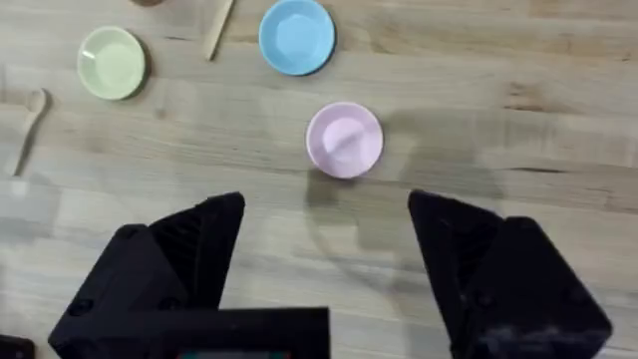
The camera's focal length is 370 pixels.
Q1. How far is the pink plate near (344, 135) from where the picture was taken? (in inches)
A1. 14.8 inches.

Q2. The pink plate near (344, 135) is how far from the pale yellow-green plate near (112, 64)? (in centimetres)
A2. 27.1 centimetres.

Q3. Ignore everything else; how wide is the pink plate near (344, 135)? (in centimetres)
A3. 7.8 centimetres.

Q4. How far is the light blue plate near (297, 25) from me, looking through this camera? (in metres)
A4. 0.377 metres.

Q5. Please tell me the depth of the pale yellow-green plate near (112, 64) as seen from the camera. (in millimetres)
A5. 406 millimetres.

